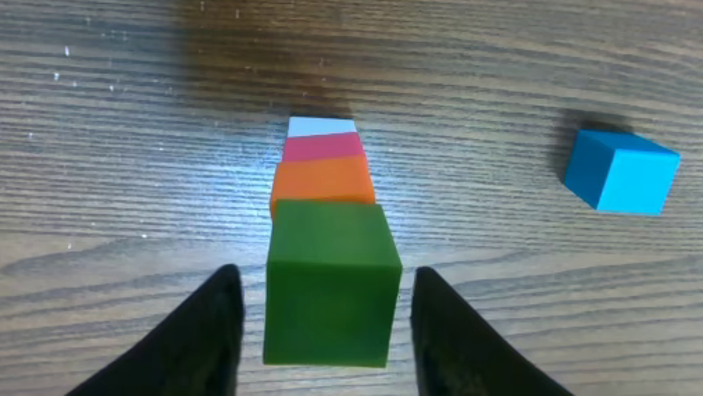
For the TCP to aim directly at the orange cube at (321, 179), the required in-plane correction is 0.3 cm left and 1.2 cm up.
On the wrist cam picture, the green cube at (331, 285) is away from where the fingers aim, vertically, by 1.3 cm up.
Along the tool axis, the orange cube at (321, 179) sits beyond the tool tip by 2.7 cm.
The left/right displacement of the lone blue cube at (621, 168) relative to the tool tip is 10.7 cm right.
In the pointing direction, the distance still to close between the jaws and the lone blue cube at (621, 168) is 7.4 cm.
